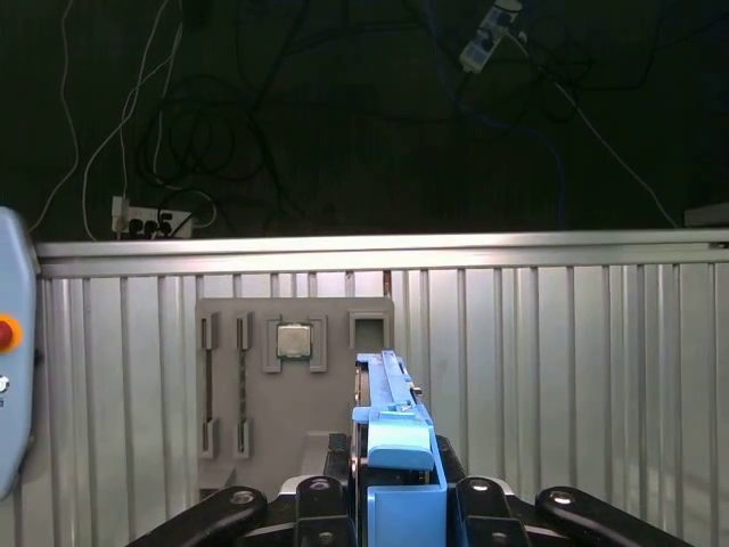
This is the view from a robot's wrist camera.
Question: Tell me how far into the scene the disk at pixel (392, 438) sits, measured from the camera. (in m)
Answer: approximately 0.13 m

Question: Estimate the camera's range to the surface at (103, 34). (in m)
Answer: approximately 1.30 m

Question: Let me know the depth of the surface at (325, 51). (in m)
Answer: approximately 1.31 m

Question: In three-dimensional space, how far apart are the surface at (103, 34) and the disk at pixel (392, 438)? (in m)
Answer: approximately 1.60 m

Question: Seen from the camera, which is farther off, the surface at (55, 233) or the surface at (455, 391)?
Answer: the surface at (55, 233)

